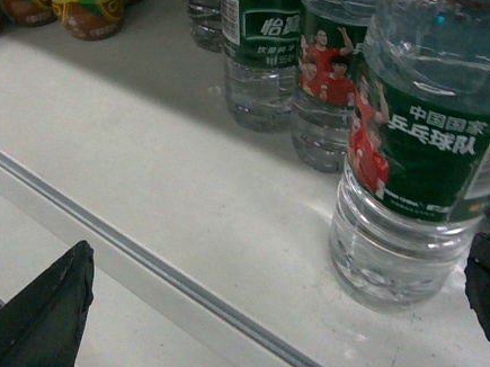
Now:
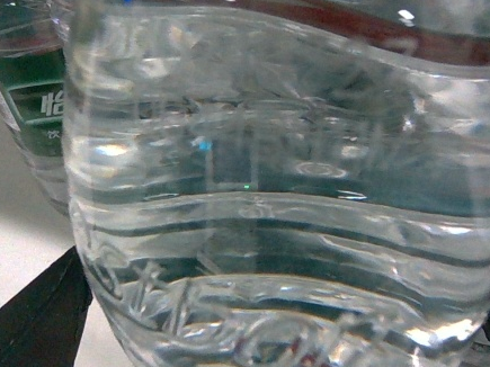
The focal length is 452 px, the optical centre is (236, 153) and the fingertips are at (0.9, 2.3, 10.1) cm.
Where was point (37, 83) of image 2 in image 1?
[266, 11]
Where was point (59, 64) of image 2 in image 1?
[285, 0]
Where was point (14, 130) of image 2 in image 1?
[234, 44]
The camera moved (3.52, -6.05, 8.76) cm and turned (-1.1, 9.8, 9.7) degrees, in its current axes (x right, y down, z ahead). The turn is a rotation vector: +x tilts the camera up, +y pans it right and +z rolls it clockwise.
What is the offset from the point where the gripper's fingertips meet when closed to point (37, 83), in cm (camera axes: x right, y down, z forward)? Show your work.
Same point in image 1: (266, 11)
Lens distortion: small
Corrected for the turn = (266, 11) rotated by (1.1, -9.8, -9.7) degrees = (163, 4)
Parallax in x = 163 - 37 = 126 px
Pixels from centre = 163 - 236 = -73 px
Depth = (focal length · move right - pixels from centre · move ahead) / parallax = (452 · 3.52 - (-73) · 8.76) / 126 = (1591.04 - (-639.48)) / 126 = 2230.52 / 126 = 17.7 cm
Right of the camera = (x - centre x) · depth / focal length = (37 - 236) · 17.7 / 452 = -7.8 cm
Down from the camera = (y - centre y) · depth / focal length = (83 - 153) · 17.7 / 452 = -2.7 cm
From the fingertips = (right, down, depth) - fingertips = (-7.8, -2.7, 17.7) - (0.9, 2.3, 10.1) = (-8.7, -5.0, 7.6) cm
Would closing now pinch that exact spot? no
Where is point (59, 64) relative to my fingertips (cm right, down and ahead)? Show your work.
Same point in image 1: (285, 0)
Lens distortion: small
Corrected for the turn = (285, 0) rotated by (1.1, -9.8, -9.7) degrees = (180, -9)
Parallax in x = 180 - 59 = 121 px
Pixels from centre = 180 - 236 = -56 px
Depth = (focal length · move right - pixels from centre · move ahead) / parallax = (452 · 3.52 - (-56) · 8.76) / 121 = (1591.04 - (-490.56)) / 121 = 2081.6 / 121 = 17.2 cm
Right of the camera = (x - centre x) · depth / focal length = (59 - 236) · 17.2 / 452 = -6.7 cm
Down from the camera = (y - centre y) · depth / focal length = (64 - 153) · 17.2 / 452 = -3.4 cm
From the fingertips = (right, down, depth) - fingertips = (-6.7, -3.4, 17.2) - (0.9, 2.3, 10.1) = (-7.6, -5.7, 7.1) cm
Would closing now pinch that exact spot? no
